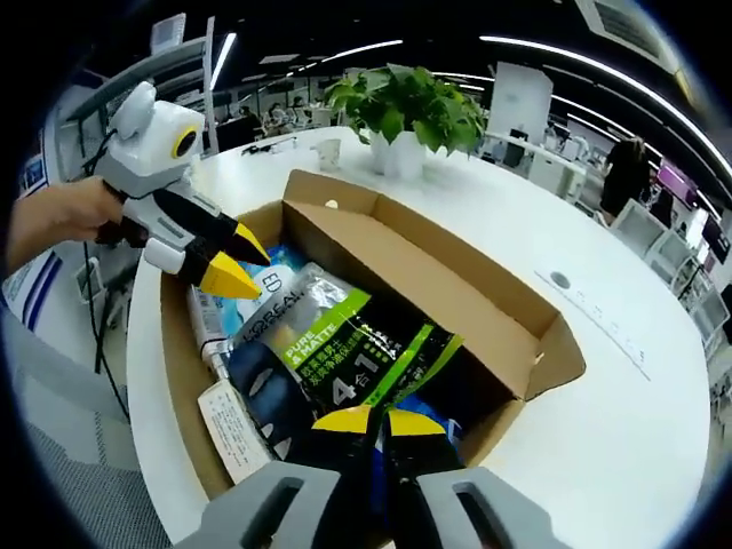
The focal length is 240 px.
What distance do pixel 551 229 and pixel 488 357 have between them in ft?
1.651

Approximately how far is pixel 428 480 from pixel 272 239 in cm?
28.1

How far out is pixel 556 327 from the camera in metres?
0.182

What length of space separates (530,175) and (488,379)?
3.110 meters

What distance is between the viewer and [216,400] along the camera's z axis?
11.5 cm

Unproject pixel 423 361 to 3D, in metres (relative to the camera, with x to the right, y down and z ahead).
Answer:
(0.025, 0.036, 0.125)

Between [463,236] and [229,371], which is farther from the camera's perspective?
[463,236]

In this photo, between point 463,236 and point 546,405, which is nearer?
point 546,405

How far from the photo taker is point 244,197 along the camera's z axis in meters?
0.478

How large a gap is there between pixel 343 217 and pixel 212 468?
0.281 metres

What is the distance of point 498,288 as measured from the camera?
245 millimetres

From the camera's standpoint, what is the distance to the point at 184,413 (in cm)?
9.4

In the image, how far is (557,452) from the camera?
0.465ft

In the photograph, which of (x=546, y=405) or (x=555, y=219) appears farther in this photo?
(x=555, y=219)

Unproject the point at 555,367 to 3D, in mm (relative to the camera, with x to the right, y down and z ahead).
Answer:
(106, 44, 111)

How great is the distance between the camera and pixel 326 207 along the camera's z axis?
29.4cm

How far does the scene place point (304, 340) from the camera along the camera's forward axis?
0.156 m

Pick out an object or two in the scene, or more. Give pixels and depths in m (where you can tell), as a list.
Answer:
- silver pouch [286,303]: 0.186 m
- potted green plant [406,110]: 0.391 m
- small white carton [235,429]: 0.105 m
- open cardboard shoe box [458,286]
- table [617,399]
